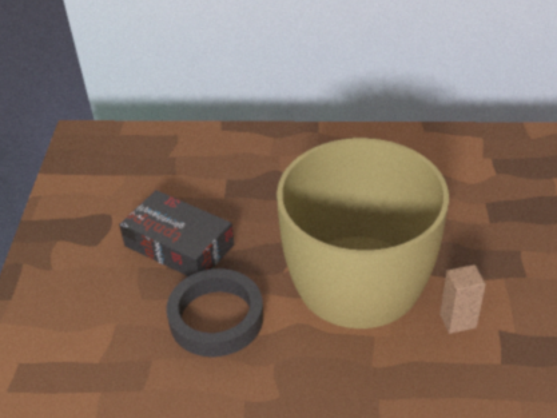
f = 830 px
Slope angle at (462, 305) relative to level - 90°
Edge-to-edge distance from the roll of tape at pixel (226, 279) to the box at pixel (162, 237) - 0.6 cm
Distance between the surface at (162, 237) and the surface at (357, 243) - 22.2 cm
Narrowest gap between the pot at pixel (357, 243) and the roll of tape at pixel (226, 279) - 3.7 cm
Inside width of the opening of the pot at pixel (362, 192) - 16.1 cm
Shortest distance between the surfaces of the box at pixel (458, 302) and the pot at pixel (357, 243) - 1.6 cm
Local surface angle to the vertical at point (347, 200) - 9°
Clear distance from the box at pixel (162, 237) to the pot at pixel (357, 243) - 7.3 cm
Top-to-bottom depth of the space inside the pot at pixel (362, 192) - 12.9 cm
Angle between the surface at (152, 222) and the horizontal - 0°
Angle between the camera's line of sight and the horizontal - 43°
